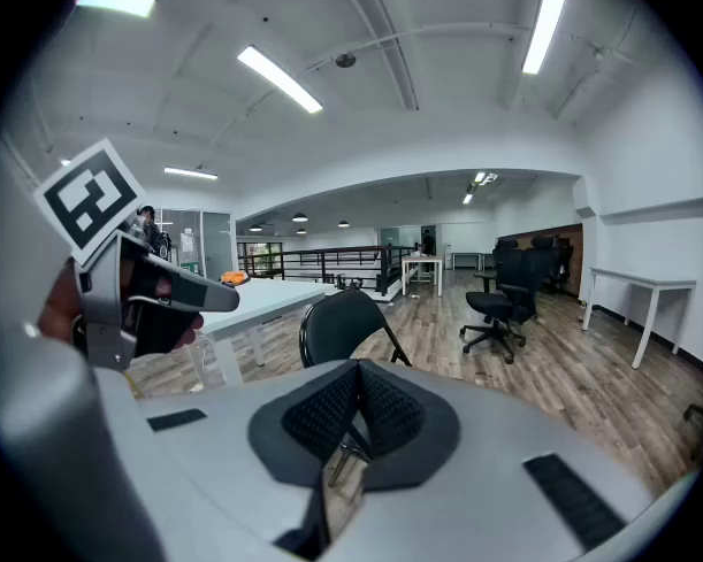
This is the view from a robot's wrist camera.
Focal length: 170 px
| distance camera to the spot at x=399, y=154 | 96.7 inches |
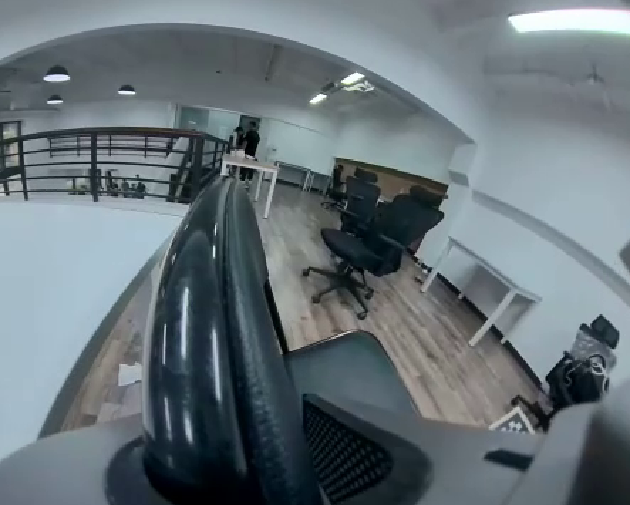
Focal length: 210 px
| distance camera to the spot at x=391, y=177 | 185.3 inches |
